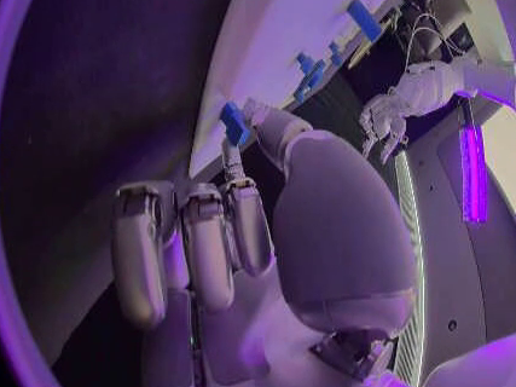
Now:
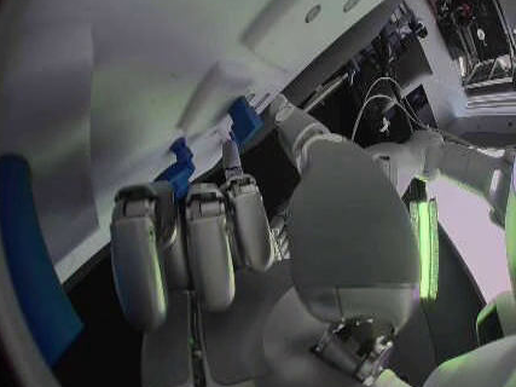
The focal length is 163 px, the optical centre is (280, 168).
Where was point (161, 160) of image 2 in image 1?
[323, 50]
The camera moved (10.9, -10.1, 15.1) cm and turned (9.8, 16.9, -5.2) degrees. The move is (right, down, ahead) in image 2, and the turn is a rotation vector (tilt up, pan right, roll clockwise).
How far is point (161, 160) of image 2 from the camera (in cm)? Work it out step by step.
In image 1: (323, 50)
Lens distortion: too large to triangulate
Depth by eye: about 11.6 cm
